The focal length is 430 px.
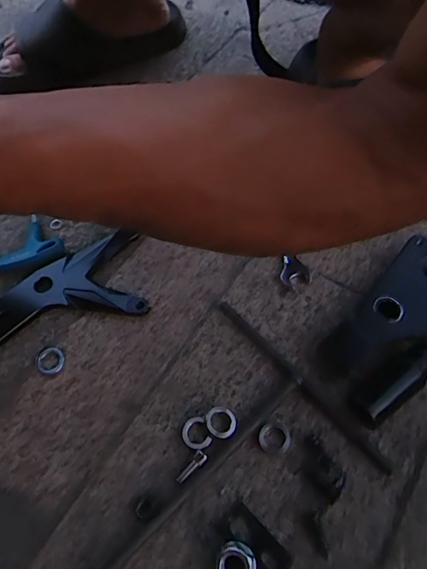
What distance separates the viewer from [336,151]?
171mm

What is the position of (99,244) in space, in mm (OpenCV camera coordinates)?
(-113, -40, 429)

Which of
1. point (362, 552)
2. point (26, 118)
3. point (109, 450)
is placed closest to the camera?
point (26, 118)

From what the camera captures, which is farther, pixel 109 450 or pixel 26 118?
pixel 109 450

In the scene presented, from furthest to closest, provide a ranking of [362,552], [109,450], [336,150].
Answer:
[109,450]
[362,552]
[336,150]

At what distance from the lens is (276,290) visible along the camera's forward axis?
1.284 feet

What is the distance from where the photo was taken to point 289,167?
0.588 ft

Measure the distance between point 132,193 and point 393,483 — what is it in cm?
26.8

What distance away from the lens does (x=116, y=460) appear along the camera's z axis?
0.330m

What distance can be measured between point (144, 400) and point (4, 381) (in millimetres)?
121

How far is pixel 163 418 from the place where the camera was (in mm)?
343

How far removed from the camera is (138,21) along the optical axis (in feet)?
1.829

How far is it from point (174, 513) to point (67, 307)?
0.646ft

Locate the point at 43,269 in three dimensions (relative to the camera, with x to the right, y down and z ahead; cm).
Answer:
(-15.9, -1.4, 40.7)

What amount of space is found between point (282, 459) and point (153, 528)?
0.340ft

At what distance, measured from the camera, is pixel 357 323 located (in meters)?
0.368

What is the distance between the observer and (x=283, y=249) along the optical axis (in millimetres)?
190

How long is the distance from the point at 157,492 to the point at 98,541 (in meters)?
0.050

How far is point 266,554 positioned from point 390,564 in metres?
0.083

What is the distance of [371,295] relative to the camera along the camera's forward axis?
0.372 metres

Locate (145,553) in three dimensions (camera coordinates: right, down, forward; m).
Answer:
(-0.047, 0.186, 0.299)

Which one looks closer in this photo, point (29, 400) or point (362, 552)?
point (362, 552)

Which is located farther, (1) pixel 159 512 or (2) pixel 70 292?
(2) pixel 70 292
